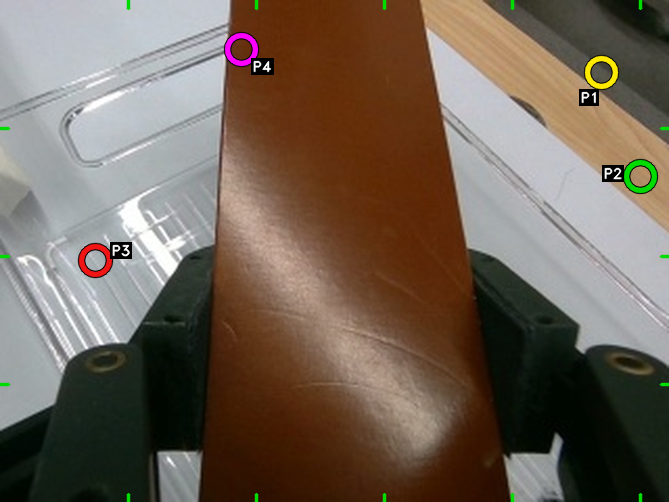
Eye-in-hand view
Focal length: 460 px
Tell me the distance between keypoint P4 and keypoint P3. 13.4 cm
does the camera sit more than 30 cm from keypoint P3 no
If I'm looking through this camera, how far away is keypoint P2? 31.6 cm
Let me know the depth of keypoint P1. 131.0 cm
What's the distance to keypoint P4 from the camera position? 11.2 cm
